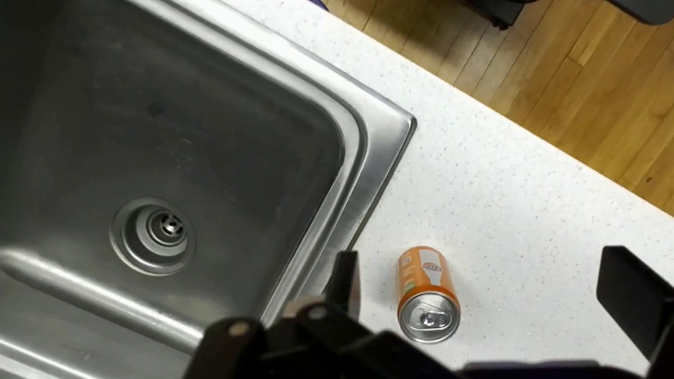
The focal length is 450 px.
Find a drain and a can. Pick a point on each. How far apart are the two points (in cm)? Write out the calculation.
Drain: at (153, 236), depth ≈ 60.8 cm
Can: at (428, 310), depth ≈ 40.9 cm
Gap in the image plane ≈ 36.2 cm
Depth gap = 60.8 − 40.9 = 19.9 cm
Straight-line distance = √(gap in the image plane² + depth gap²) = √(36.2² + 19.9²) = 41.3 cm
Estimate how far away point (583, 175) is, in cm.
47.2
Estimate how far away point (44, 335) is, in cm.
55.8
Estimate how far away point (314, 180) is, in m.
0.56
